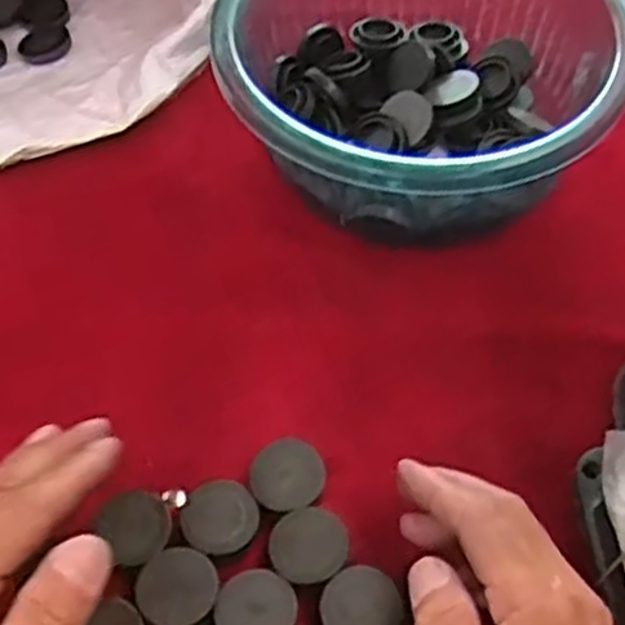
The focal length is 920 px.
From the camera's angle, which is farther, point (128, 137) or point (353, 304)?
point (128, 137)

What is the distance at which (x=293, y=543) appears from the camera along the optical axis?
1.262ft

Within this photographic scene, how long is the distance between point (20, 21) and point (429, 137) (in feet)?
0.898

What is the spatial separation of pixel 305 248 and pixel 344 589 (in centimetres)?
18.6

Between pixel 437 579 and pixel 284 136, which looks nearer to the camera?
pixel 437 579

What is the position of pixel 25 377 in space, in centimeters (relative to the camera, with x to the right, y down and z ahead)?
(-13.8, 3.1, 45.1)

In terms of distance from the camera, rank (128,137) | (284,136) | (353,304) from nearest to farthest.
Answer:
(284,136) < (353,304) < (128,137)

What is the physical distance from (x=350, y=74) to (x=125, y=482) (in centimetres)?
27.1

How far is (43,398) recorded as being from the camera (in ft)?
1.458

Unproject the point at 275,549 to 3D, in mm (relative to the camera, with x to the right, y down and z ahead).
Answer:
(-15, 99, 385)

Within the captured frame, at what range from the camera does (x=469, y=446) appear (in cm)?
43.8

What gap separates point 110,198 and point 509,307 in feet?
0.728

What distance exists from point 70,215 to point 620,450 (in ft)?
1.007

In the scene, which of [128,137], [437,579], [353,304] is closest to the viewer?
[437,579]

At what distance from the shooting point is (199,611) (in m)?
0.372

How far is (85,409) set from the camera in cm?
43.6

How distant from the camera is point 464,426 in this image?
1.451 feet

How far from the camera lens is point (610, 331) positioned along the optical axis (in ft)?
1.478

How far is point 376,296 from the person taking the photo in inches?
18.69

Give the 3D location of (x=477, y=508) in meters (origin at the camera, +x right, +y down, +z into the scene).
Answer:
(0.062, 0.074, 0.343)

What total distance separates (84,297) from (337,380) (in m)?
0.135

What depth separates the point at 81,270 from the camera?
0.482 m
